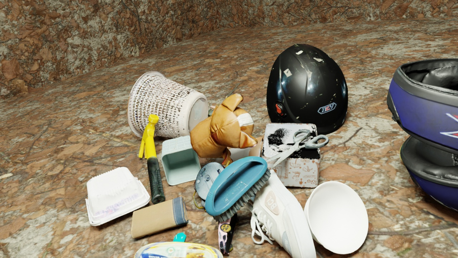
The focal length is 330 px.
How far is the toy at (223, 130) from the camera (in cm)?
75.0
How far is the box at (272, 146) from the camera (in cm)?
79.9
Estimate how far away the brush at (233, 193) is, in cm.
59.7
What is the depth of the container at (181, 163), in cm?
86.4
